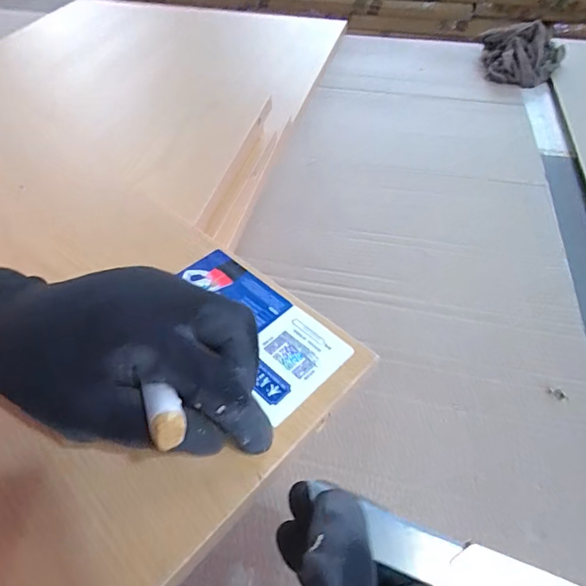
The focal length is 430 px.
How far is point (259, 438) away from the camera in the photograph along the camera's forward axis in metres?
0.194

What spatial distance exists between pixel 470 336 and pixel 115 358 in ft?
1.004

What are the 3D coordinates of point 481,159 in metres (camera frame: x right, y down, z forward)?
(0.241, -0.171, 0.555)

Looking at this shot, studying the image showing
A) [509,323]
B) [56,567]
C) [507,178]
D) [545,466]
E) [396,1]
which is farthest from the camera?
[396,1]

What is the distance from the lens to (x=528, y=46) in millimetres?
728

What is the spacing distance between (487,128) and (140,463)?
621 millimetres

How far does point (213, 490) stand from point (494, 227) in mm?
403

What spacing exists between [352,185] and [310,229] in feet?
0.314

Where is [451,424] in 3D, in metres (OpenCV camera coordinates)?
(0.120, 0.099, 0.327)

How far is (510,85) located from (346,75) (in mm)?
267

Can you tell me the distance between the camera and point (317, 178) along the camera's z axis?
52.6cm

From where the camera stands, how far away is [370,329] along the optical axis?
37.8cm

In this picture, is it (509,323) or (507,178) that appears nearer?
(509,323)

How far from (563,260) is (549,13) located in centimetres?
213.0

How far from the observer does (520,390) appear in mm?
343

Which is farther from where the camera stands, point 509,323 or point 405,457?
point 509,323

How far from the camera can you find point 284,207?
19.58 inches

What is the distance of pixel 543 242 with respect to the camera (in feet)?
1.486

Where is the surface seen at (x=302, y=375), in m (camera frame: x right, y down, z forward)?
(0.005, 0.043, 0.229)

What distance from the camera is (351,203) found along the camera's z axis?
500 millimetres

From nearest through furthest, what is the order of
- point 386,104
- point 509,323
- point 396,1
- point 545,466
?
point 545,466
point 509,323
point 386,104
point 396,1

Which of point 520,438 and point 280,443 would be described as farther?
point 520,438

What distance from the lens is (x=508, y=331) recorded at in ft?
1.246
